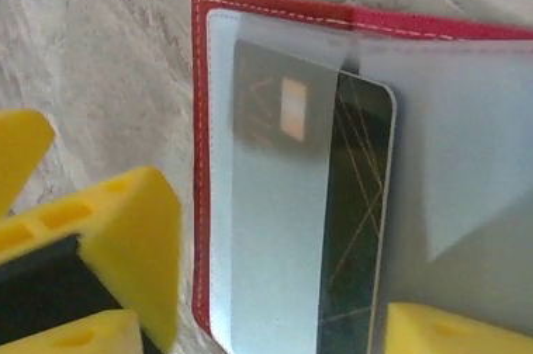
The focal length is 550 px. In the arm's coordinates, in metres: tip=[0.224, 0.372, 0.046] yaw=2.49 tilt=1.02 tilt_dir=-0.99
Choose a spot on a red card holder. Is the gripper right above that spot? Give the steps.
Red card holder: pixel (201, 210)
Going straight down, the gripper lands at: (367, 295)
Gap right in the image ≈ -0.071 m
Gap up in the image ≈ 0.000 m
Image right, in the arm's axes = (cos(yaw), sin(yaw)) = (cos(2.49), sin(2.49)) = (-0.795, 0.606)
Image up, in the arm's axes = (-sin(yaw), cos(yaw)) = (-0.606, -0.795)
Move = gap right * image right + gap up * image up = -0.071 * (-0.795, 0.606) + 0.000 * (-0.606, -0.795) = (0.056, -0.043) m
New position = tip + move = (0.224, 0.372) + (0.056, -0.043) = (0.280, 0.329) m
Distance to move = sqrt(0.056^2 + (-0.043)^2) = 0.071 m
Lined up (within 0.02 m)? 0.071 >= 0.02, so no
